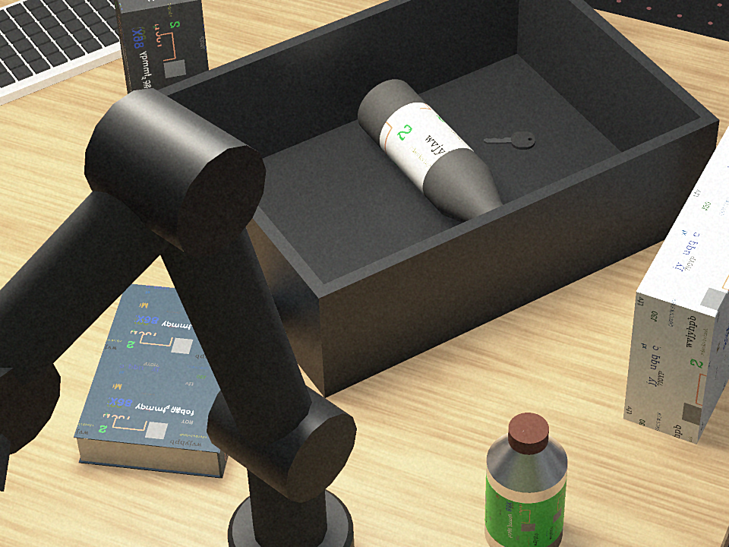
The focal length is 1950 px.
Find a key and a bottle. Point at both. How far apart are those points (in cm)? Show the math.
Key: at (515, 140), depth ~ 184.3 cm
Bottle: at (428, 151), depth ~ 175.7 cm
Offset across the image ~ 8.7 cm
Depth offset = 184.3 - 175.7 = 8.6 cm
Total distance = sqrt(offset across the image**2 + depth offset**2) = sqrt(8.7**2 + 8.6**2) = 12.2 cm
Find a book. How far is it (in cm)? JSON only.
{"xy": [151, 392], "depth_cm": 159.6}
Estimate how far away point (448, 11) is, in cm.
185.1
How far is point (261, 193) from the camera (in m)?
1.172
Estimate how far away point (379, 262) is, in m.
1.572
